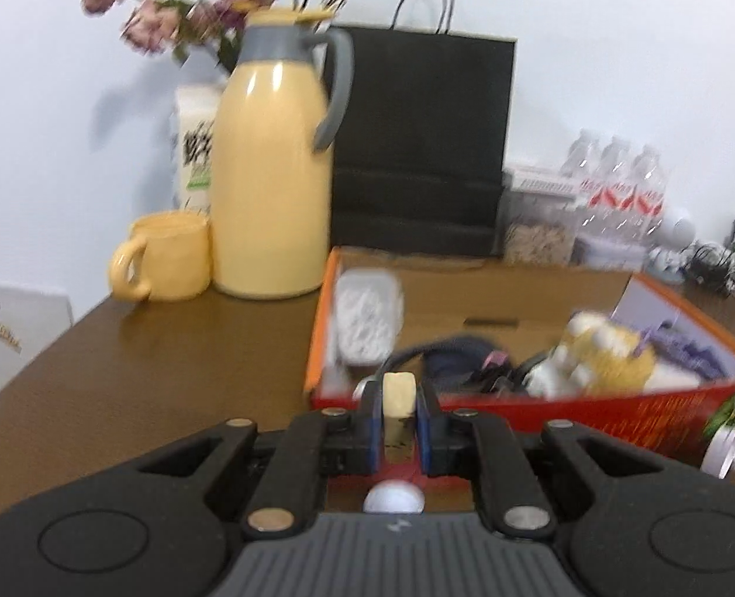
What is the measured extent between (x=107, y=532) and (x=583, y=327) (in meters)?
0.33

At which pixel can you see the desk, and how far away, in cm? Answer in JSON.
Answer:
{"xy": [128, 362], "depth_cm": 33.3}

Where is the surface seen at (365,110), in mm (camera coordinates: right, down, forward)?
(-6, -247, 538)

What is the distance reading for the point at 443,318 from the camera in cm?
43.8

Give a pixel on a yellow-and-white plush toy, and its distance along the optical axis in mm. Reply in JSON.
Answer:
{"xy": [602, 362], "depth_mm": 262}

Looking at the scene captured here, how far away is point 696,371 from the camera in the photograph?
0.25 meters

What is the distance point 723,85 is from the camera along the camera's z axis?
21.70 inches

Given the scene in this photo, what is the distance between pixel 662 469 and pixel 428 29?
680 mm

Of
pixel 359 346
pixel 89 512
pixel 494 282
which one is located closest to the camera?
pixel 89 512

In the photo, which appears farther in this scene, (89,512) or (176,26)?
(176,26)

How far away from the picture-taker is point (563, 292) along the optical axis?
0.43 metres

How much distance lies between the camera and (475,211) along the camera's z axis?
57.1cm

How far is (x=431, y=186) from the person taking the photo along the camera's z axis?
1.852ft

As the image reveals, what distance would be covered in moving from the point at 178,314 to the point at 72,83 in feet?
1.94

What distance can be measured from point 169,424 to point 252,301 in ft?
0.68

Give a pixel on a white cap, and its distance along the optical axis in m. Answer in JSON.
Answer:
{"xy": [394, 500], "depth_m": 0.214}

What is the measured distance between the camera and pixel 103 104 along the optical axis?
0.63 meters

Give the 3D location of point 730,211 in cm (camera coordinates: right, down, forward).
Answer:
(73.0, -17.3, 64.7)

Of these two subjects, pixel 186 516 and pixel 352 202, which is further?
pixel 352 202

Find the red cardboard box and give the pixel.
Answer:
[579,415]

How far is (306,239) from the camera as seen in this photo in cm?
46.7
